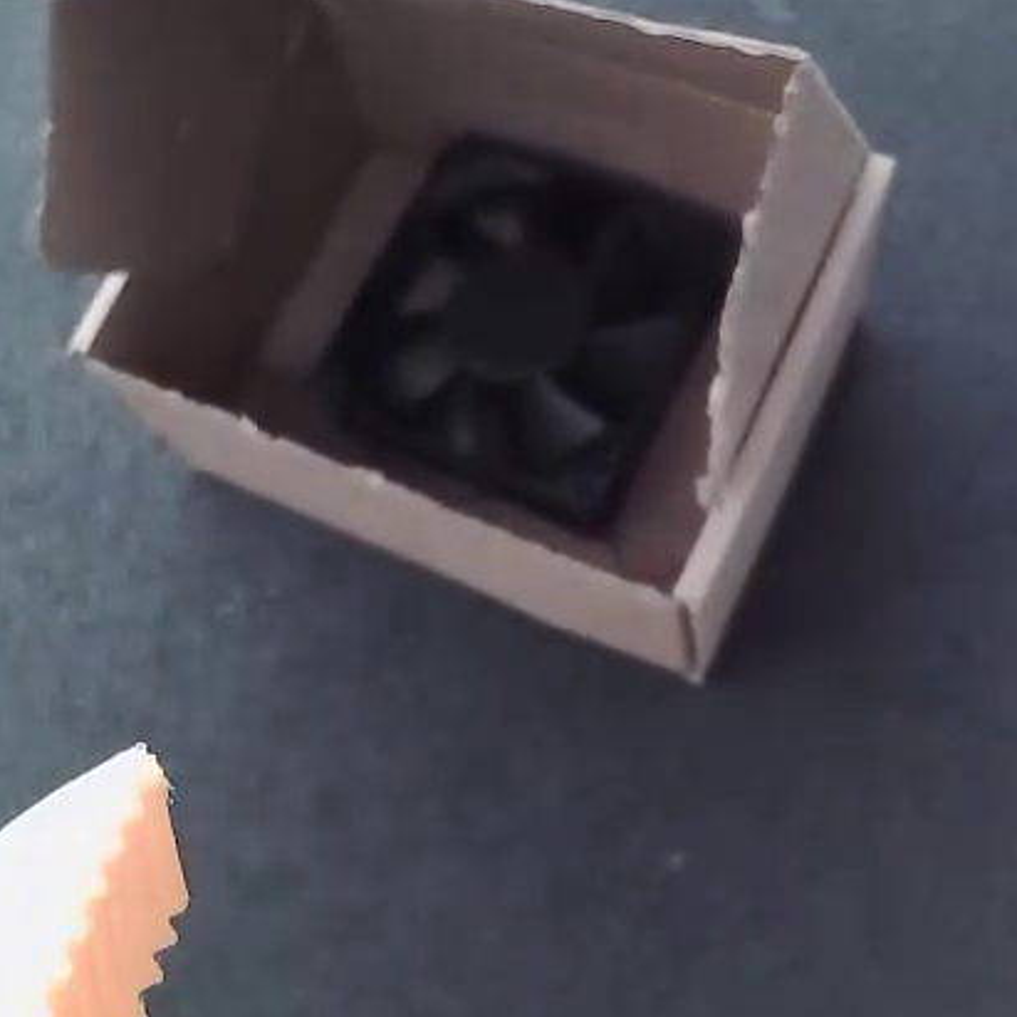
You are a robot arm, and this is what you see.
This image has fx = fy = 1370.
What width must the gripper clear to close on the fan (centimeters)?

9.3

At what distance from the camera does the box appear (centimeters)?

34.8

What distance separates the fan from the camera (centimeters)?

37.6

